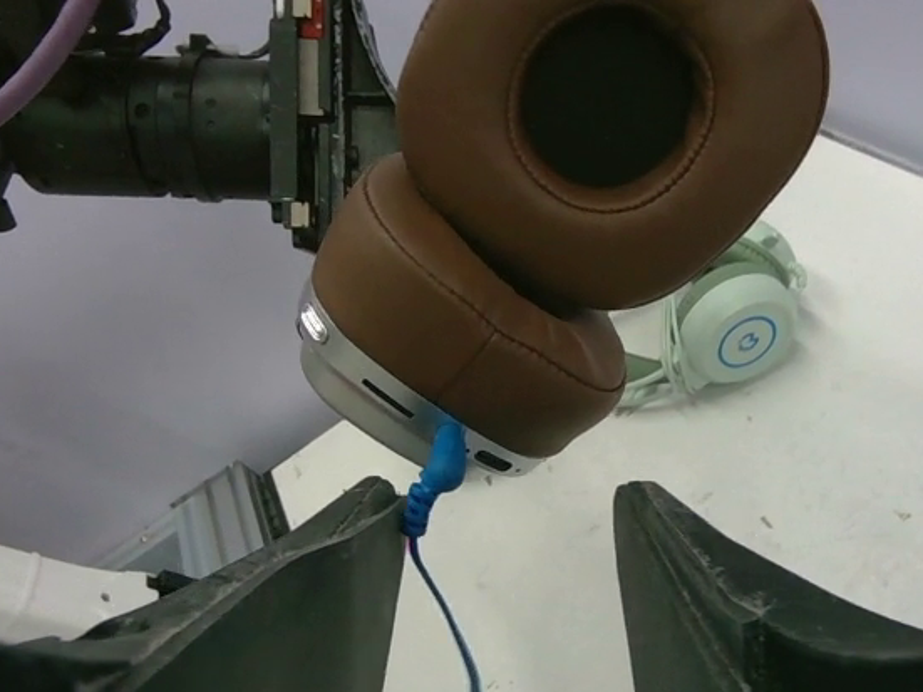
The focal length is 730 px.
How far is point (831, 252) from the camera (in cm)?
68.1
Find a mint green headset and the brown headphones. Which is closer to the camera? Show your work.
Mint green headset: pixel (732, 314), depth: about 56.4 cm
Brown headphones: pixel (608, 118), depth: about 13.4 cm
Compare the depths: 13.4 < 56.4
Closer to the camera: brown headphones
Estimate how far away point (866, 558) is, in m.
0.50
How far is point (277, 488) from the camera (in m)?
0.78
